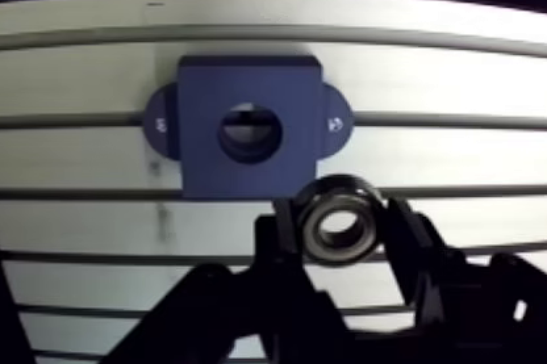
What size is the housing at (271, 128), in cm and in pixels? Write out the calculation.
Real size ≈ 11.9 cm
Endpoints: (142, 128), (353, 128)
Apparent size = 353 − 142 = 211 px
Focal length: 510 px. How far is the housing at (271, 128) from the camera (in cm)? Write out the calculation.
Depth = focal length × real size ÷ apparent size = 510 × 11.9 ÷ 211 = 28.8 cm
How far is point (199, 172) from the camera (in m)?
0.275
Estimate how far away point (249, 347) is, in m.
0.369
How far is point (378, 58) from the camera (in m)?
0.277
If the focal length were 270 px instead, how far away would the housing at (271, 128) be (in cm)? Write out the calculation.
Depth = focal length × real size ÷ apparent size = 270 × 11.9 ÷ 211 = 15.2 cm
